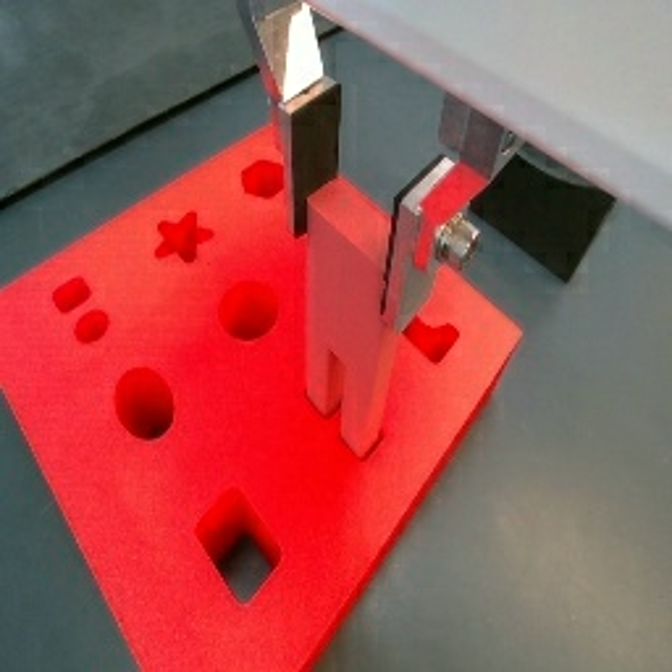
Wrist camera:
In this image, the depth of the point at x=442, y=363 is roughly 23.0 cm.
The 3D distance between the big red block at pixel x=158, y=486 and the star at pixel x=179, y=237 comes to 13.8 cm.
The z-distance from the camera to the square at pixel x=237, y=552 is 22.4 cm.
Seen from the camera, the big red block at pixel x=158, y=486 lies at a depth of 18.8 cm.
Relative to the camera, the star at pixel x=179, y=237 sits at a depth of 27.8 cm.
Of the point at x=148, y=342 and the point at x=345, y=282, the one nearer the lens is the point at x=345, y=282.
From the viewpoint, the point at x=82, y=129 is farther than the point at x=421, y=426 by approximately 16.1 cm.
